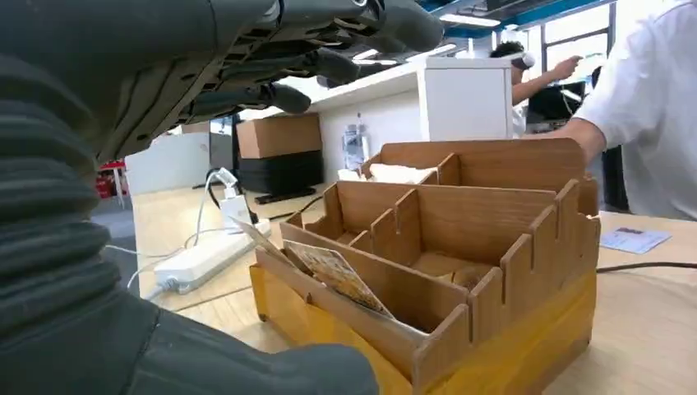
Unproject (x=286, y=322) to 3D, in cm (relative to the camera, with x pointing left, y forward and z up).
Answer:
(5.2, 25.9, -8.6)

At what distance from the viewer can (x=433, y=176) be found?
0.26 meters

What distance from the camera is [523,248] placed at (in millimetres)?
153

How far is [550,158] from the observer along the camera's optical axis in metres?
0.22

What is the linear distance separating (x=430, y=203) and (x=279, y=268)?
114 millimetres

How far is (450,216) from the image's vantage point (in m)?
0.24

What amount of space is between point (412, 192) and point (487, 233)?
0.191 ft

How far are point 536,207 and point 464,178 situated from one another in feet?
0.28

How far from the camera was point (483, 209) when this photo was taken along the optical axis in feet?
0.71

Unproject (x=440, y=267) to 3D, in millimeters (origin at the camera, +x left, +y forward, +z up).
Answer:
(-57, 242, -44)

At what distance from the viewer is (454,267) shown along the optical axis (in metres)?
0.24

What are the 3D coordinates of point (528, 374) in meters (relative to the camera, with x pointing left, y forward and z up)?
(-0.085, 0.176, -0.085)

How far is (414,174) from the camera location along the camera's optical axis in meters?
0.30

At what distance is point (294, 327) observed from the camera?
0.802 ft

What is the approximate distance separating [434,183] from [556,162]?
0.08 m

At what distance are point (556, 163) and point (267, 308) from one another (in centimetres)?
23.5

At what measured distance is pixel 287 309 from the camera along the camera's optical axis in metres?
0.25
